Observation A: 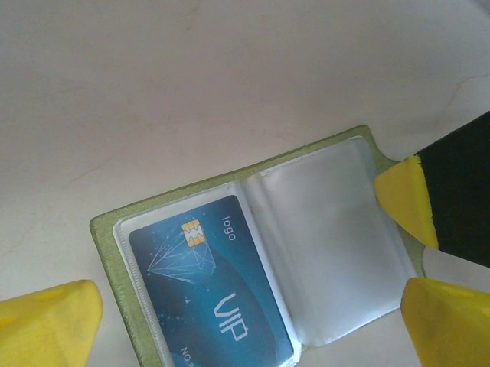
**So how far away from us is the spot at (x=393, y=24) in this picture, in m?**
Approximately 0.183 m.

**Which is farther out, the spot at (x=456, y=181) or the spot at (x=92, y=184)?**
The spot at (x=92, y=184).

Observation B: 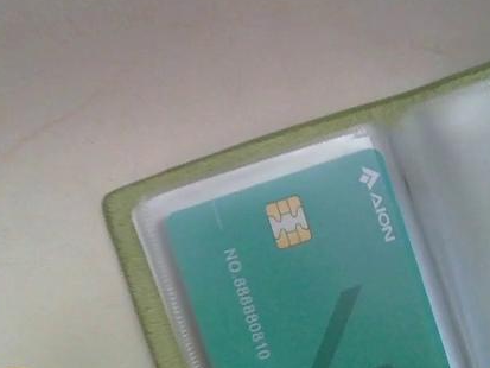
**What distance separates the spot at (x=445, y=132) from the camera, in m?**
Approximately 0.126 m.

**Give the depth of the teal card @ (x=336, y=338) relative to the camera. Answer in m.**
Approximately 0.111 m.

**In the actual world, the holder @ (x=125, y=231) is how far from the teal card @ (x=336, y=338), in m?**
Approximately 0.060 m.

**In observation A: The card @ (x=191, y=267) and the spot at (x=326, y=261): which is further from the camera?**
The spot at (x=326, y=261).

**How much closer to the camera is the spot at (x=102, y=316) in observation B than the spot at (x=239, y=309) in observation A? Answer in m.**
0.026 m.

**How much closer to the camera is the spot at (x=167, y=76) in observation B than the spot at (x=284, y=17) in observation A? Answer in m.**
0.050 m.

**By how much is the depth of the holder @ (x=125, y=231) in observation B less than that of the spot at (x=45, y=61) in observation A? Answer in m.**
0.039 m.

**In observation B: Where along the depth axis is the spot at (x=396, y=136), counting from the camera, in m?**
Approximately 0.125 m.

